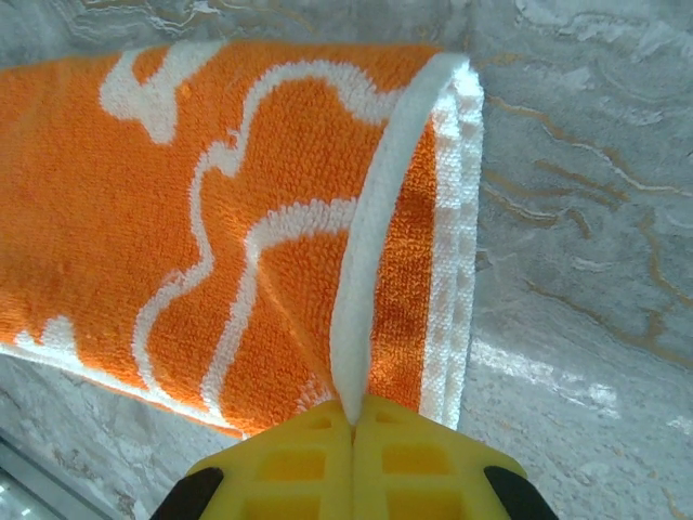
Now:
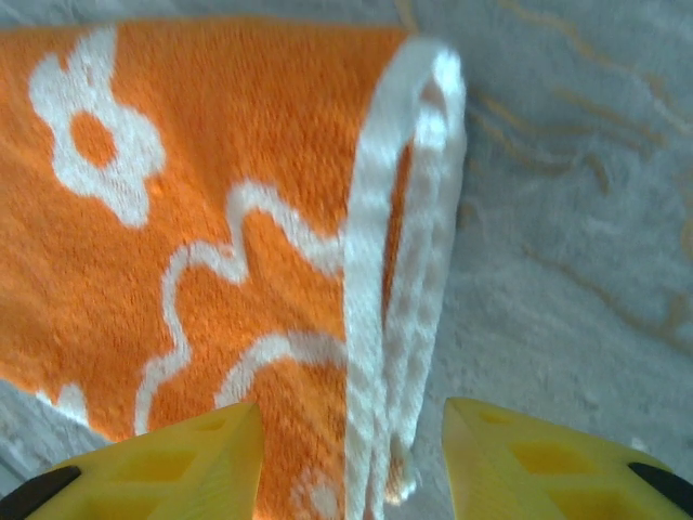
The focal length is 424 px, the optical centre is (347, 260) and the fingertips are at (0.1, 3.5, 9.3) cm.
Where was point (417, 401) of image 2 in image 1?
[455, 413]
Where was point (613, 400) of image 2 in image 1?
[614, 399]
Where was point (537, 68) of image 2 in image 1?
[523, 147]
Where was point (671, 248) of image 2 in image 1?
[643, 277]
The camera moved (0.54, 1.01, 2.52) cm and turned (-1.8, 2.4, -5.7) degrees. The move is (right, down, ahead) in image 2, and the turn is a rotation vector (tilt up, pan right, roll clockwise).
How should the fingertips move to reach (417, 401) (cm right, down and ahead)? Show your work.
Match in image 1: (455, 413)
Lens distortion: small
Without the rotation = (455, 413) rotated by (1.8, -2.4, 5.7) degrees = (421, 406)
Shift in y = 406 - 401 = 5 px, too small to triangulate
Depth by eye ≈ 10.6 cm
Right of the camera = (x - centre x) * depth / focal length = (417 - 347) * 10.6 / 424 = 1.8 cm
Down from the camera = (y - centre y) * depth / focal length = (401 - 260) * 10.6 / 424 = 3.5 cm
Offset = (right, down, depth) - fingertips = (1.8, 3.5, 10.6) - (0.1, 3.5, 9.3) = (1.7, 0.0, 1.3) cm
Between the fingers? maybe
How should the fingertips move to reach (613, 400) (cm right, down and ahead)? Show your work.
Match in image 1: (614, 399)
Lens distortion: small
Without the rotation = (614, 399) rotated by (1.8, -2.4, 5.7) degrees = (573, 405)
Shift in x = 573 - 613 = -40 px
Pixels from centre = 573 - 347 = 226 px
Depth = (focal length * move right - pixels from centre * move ahead) / shift = (424 * 0.54 - 226 * 2.52) / (-40) = (228.96 - 569.52) / (-40) = -340.56 / (-40) = 8.5 cm
Right of the camera = (x - centre x) * depth / focal length = (613 - 347) * 8.5 / 424 = 5.3 cm
Down from the camera = (y - centre y) * depth / focal length = (400 - 260) * 8.5 / 424 = 2.8 cm
Offset = (right, down, depth) - fingertips = (5.3, 2.8, 8.5) - (0.1, 3.5, 9.3) = (5.2, -0.7, -0.8) cm
Between the fingers? no
